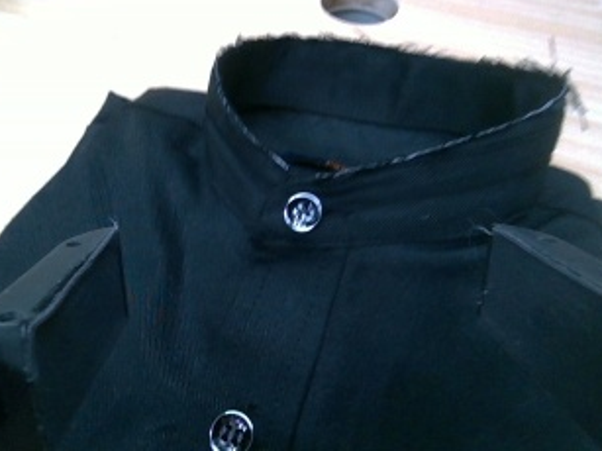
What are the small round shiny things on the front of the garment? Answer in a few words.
Shirt buttons

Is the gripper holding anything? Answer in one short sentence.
The gripper's jaws are open and don't appear to be gripping anything.

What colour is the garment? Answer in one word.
Black

